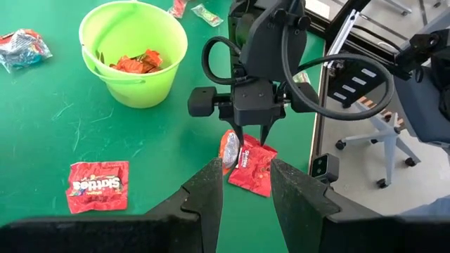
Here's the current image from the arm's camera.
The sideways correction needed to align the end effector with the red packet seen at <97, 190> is 19.4 cm left.
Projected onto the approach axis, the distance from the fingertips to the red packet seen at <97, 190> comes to 17.3 cm.
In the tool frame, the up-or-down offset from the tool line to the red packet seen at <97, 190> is 13.6 cm down.
